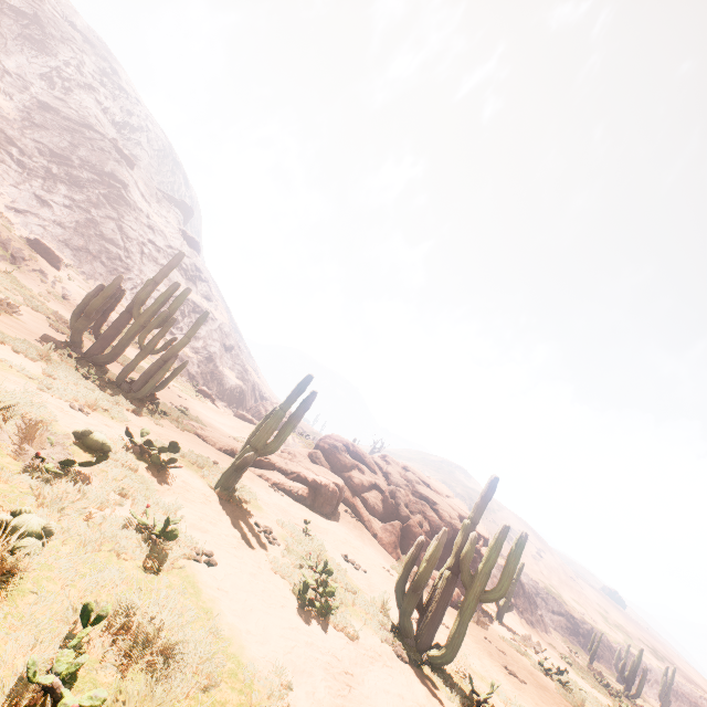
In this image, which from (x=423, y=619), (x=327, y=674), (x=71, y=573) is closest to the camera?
(x=71, y=573)

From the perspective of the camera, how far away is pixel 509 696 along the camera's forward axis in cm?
821

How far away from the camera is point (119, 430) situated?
7684 mm

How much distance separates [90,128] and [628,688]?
87.0 m

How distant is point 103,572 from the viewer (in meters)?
3.26

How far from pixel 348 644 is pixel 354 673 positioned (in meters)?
0.74

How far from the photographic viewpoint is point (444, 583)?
741cm

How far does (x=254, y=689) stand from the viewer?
10.8 feet

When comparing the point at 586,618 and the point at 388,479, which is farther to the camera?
the point at 586,618

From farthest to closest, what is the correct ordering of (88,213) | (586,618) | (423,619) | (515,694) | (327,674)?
(586,618) > (88,213) > (515,694) > (423,619) > (327,674)

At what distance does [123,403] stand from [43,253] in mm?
21961

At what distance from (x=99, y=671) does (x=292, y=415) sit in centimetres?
667

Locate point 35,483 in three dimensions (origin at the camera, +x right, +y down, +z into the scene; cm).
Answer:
(-357, 146, 398)

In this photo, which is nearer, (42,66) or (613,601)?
(42,66)

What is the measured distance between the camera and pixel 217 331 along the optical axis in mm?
48438

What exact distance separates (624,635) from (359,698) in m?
77.8

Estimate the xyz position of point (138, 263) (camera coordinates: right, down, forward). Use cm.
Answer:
(-2579, -1081, 4244)

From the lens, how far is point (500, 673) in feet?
30.8

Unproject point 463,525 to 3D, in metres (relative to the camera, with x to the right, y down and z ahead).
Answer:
(2.48, 3.87, 7.97)

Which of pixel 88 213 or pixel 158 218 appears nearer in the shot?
pixel 88 213

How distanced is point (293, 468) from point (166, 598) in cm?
1169

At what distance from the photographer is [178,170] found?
252 feet

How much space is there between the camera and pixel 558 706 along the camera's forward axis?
32.9ft
